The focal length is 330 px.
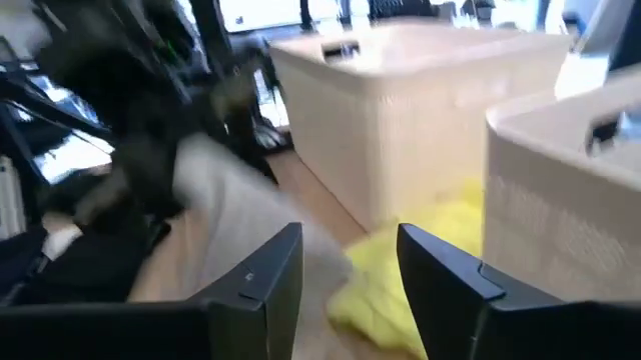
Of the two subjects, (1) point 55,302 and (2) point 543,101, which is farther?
(1) point 55,302

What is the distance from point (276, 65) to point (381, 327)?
18.39 inches

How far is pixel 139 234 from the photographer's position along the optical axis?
16.86 inches

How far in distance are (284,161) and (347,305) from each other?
403mm

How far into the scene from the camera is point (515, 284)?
0.065 meters

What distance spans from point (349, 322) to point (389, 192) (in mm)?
147

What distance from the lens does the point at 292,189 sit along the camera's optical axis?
56.7cm

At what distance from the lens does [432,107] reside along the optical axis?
332mm

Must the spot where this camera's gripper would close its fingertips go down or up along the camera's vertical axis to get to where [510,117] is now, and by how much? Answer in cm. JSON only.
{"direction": "up", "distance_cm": 5.5}

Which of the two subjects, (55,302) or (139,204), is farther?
(55,302)

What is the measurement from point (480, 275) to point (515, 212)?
0.353 feet

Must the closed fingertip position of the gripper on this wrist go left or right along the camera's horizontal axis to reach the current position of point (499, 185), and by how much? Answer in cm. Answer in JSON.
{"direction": "right", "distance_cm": 7.6}

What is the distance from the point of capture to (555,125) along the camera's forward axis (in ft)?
0.655

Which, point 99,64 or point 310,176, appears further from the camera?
point 310,176

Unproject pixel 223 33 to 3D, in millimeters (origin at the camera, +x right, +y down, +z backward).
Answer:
(-171, -244, -530)

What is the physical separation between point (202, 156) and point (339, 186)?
29.9cm

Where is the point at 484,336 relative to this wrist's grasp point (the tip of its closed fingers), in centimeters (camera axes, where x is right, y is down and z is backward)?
(1.9, 1.0, 4.9)

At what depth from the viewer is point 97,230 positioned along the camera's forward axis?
1.433 ft

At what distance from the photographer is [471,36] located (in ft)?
1.694

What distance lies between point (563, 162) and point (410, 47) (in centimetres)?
59.2

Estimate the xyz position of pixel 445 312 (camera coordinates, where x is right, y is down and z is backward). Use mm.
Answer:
(27, 30, -74)

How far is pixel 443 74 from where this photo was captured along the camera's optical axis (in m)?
0.316

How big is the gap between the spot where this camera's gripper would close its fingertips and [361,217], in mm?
341

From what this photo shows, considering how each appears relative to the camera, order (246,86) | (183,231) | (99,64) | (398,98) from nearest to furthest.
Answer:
(99,64) < (246,86) < (398,98) < (183,231)

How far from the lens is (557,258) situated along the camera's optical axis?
0.144 metres

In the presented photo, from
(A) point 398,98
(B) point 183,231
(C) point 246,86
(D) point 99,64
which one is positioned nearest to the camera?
(D) point 99,64

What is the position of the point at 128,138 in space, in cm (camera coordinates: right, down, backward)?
(-13.5, -2.9, -21.8)
